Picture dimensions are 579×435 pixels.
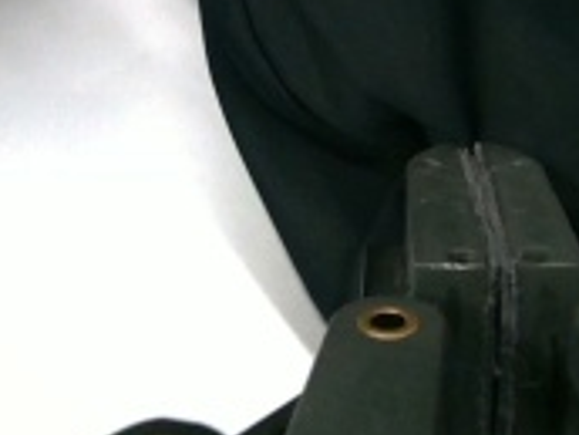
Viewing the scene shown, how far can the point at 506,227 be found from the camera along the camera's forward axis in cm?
8.3

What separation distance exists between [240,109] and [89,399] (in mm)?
71

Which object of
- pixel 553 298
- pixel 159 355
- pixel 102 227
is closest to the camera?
pixel 553 298

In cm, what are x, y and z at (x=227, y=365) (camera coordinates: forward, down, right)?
(16.4, 3.1, -1.2)

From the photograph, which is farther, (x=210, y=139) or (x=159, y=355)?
(x=210, y=139)

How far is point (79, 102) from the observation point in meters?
0.230

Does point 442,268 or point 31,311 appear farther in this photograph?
point 31,311

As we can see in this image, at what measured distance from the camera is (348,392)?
6.2 centimetres

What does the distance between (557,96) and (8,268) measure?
0.506 ft

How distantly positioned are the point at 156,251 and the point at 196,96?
0.168 ft

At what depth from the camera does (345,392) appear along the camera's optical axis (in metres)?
0.062

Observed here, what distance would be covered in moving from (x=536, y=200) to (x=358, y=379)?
37 millimetres

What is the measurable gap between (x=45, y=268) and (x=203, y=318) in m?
0.049

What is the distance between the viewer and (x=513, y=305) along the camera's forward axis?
77 mm

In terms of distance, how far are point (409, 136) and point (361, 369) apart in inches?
2.52

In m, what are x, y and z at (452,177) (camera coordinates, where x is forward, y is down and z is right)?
(0.095, -0.005, 0.022)

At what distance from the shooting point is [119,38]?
24.3cm

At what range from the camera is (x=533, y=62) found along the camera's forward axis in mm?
89

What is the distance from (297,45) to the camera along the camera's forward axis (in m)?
0.122

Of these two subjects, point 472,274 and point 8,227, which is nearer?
point 472,274

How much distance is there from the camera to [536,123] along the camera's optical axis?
94 mm

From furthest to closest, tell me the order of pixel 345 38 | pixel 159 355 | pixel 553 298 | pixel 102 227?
pixel 102 227 > pixel 159 355 > pixel 345 38 > pixel 553 298

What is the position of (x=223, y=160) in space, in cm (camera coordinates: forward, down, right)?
(19.8, -1.5, -1.6)
